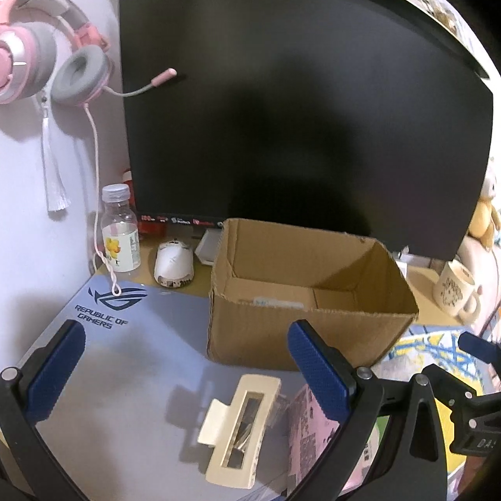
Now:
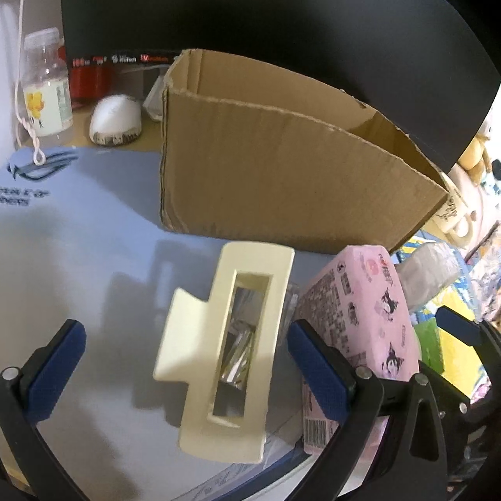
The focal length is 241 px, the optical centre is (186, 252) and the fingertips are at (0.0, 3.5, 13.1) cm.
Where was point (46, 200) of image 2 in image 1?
[125, 327]
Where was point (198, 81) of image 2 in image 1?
[235, 241]
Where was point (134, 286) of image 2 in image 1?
[188, 394]
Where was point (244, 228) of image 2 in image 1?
[259, 361]
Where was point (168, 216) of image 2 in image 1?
[212, 353]
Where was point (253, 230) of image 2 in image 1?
[264, 362]
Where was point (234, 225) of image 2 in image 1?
[252, 360]
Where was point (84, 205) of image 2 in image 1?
[154, 336]
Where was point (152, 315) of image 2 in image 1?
[198, 411]
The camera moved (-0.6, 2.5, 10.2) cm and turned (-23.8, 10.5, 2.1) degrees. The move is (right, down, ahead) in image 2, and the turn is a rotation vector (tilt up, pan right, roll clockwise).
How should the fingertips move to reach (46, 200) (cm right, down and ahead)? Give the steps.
Same point in image 1: (125, 327)
Lens distortion: too large to triangulate
Depth by eye ≈ 18.6 cm
Right of the camera ≈ -12.6 cm
Down from the camera ≈ -4.7 cm
From the fingertips = (right, down, depth) − fingertips = (-12.6, -4.7, 18.6) − (0.0, 3.5, 13.1) = (-12.6, -8.2, 5.5) cm
If I closed now, would that point be between the fingertips? no
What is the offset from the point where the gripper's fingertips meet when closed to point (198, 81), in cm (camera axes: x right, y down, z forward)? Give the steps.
Same point in image 1: (235, 241)
Lens distortion: too large to triangulate
Depth by eye ≈ 19.7 cm
Right of the camera ≈ 1.2 cm
Down from the camera ≈ -17.2 cm
From the fingertips = (right, down, depth) − fingertips = (1.2, -17.2, 19.7) − (0.0, 3.5, 13.1) = (1.2, -20.7, 6.6) cm
If I closed now, would that point be between the fingertips? no
